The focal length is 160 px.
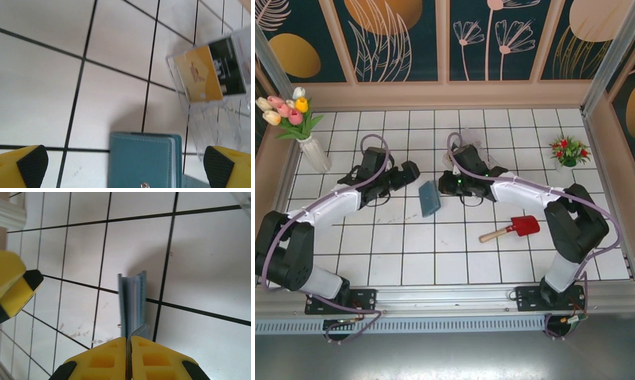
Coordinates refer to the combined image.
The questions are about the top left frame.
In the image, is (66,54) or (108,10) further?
(108,10)

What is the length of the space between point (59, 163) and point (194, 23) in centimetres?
32.2

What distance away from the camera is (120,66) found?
0.692 ft

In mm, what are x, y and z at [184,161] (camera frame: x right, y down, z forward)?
(100, 114, 272)

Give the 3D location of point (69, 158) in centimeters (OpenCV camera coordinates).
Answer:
(-5.8, 6.7, 16.8)

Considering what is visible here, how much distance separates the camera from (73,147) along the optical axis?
6.74 inches

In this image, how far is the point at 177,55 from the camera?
0.258 metres

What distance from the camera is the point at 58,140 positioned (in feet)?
0.536

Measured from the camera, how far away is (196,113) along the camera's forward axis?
0.295 meters

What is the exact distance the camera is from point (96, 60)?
0.192m

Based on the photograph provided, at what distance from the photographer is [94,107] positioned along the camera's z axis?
187 mm

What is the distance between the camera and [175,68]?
0.269 metres

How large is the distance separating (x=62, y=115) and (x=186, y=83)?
19.9cm

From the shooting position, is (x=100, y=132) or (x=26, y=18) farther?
(x=100, y=132)

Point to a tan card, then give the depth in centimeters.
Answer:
(200,74), 25.0 centimeters

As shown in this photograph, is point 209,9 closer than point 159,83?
No

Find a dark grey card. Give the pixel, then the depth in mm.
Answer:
(230,64), 234 mm

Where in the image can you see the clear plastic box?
[214, 114]

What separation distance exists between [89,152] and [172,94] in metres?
0.156

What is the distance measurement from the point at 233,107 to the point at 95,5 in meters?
0.374
